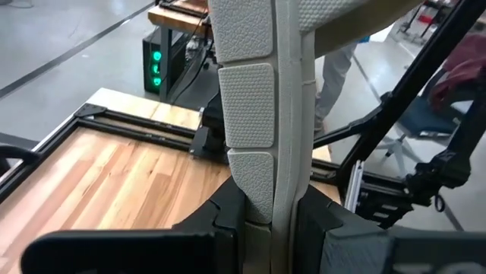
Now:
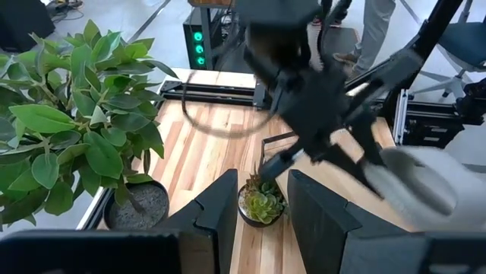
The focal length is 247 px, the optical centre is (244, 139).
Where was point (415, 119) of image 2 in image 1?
[367, 192]
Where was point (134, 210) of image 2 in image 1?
out of view
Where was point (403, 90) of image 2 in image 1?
[359, 161]
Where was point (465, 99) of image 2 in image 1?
[415, 178]
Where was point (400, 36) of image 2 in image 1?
[354, 93]
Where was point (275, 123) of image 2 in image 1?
[212, 179]
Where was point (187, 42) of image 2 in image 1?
[144, 59]
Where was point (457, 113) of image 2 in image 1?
[407, 190]
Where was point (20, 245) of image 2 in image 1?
on the gripper
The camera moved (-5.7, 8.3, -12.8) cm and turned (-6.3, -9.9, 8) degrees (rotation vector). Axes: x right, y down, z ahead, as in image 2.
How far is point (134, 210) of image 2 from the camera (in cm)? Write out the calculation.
Same point in image 1: out of view, so can't triangulate
Estimated depth ≈ 47.2 cm
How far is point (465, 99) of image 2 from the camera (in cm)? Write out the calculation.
Same point in image 1: (415, 178)
Lens distortion: small
Without the rotation = (415, 178) rotated by (6.3, 9.9, -8) degrees = (489, 124)
Shift in y = 124 − 99 = 25 px
Pixels from centre = 124 − 139 = -15 px
Depth = (focal length × move down − pixels from centre × move ahead) / shift = (247 × 8.3 − (-15) × (-12.8)) / 25 = (2050.1 − 192) / 25 = 1858.1 / 25 = 74.3 cm
